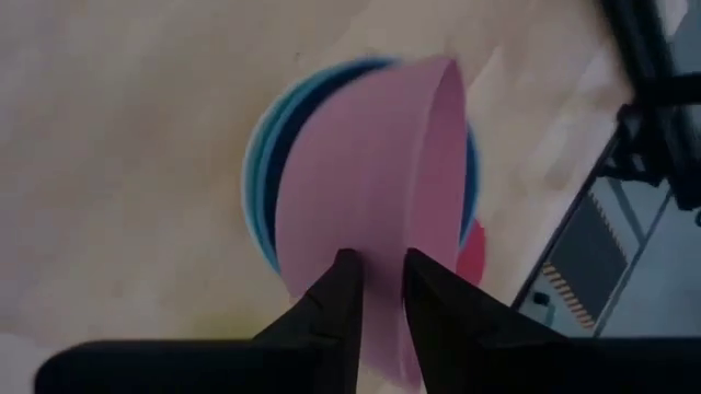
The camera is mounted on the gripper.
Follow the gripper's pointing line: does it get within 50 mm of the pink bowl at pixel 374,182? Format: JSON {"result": true}
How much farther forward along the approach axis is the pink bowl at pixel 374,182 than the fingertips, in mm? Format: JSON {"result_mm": 16}
